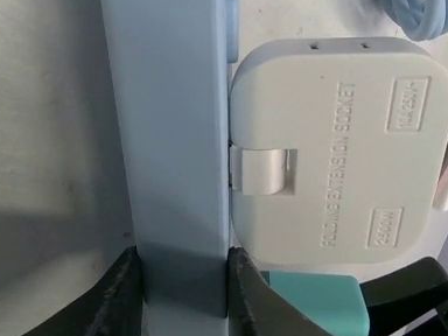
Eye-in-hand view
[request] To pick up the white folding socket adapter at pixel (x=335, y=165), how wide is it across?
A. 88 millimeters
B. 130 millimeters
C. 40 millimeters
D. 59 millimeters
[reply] D
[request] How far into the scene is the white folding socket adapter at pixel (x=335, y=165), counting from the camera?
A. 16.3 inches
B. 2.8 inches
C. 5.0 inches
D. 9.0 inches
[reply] C
